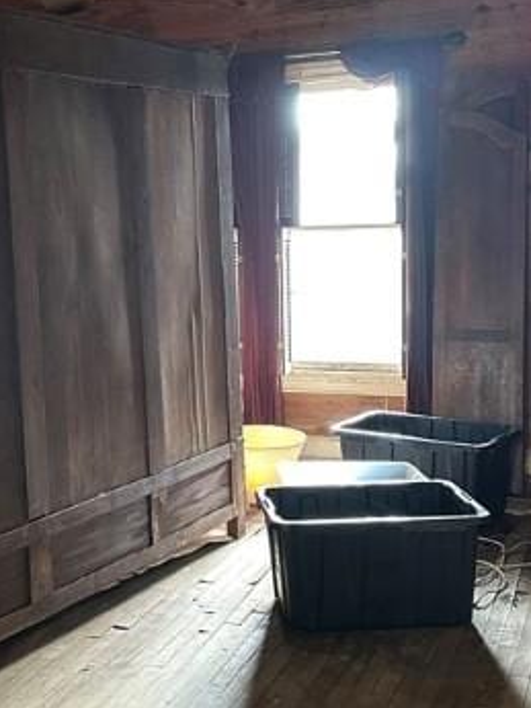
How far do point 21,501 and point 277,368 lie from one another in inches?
97.1

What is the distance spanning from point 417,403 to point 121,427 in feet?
6.52

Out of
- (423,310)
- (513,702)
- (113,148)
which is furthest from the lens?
(423,310)

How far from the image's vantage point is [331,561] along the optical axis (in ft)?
10.7

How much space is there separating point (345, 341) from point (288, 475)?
1.81 metres

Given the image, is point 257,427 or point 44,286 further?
point 257,427

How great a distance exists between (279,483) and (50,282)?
107 cm

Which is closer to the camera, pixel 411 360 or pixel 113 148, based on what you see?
pixel 113 148

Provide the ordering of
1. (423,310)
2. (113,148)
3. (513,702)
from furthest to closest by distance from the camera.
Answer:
1. (423,310)
2. (113,148)
3. (513,702)

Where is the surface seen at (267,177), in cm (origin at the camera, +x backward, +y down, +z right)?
(-530, -92, 1)

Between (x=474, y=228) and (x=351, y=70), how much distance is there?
985mm

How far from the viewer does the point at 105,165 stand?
349cm

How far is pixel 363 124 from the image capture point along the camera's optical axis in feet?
17.3

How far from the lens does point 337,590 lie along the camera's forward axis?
3.27m

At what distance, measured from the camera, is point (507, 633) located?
333cm

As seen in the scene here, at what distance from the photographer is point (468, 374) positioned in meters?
4.97

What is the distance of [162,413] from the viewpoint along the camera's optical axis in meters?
3.81

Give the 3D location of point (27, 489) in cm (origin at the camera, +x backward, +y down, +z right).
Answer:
(-316, 42, -74)

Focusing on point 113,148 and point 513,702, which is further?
point 113,148

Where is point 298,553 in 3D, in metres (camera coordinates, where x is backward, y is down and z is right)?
(-3.25, 0.61, 0.09)

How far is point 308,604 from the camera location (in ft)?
10.8

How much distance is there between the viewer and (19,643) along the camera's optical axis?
3235mm

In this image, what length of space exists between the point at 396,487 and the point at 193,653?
3.04 feet
